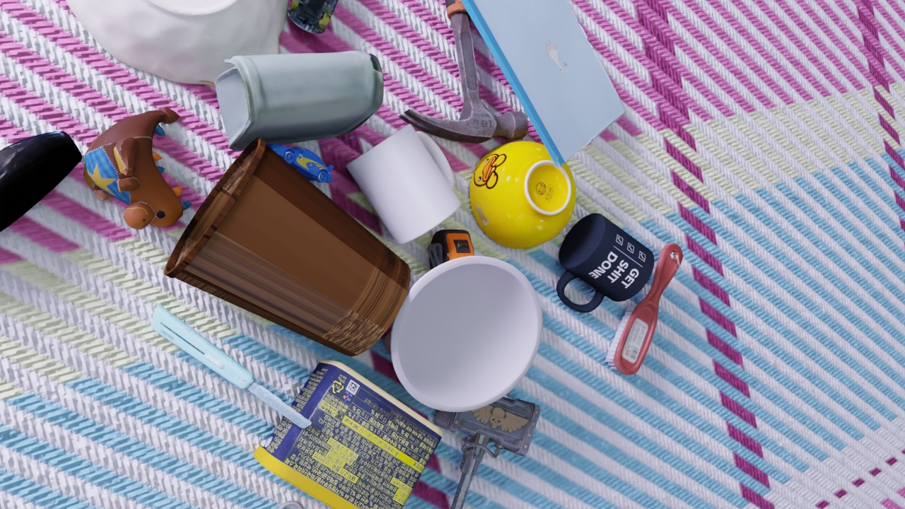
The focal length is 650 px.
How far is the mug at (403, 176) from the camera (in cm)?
63.7
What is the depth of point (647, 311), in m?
0.755
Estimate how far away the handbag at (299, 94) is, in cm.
56.4
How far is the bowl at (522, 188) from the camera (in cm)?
68.9
